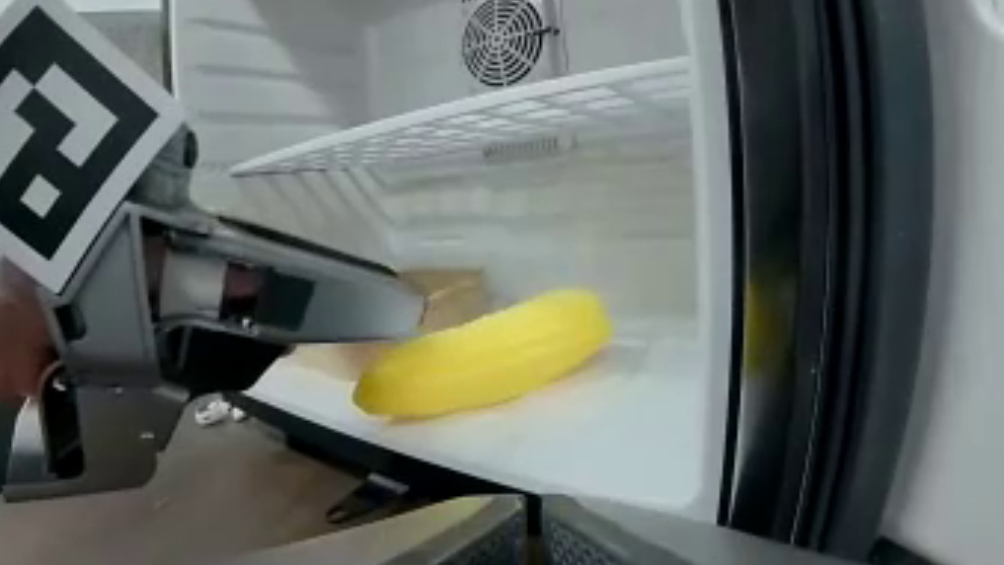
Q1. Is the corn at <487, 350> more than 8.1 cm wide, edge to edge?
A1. no

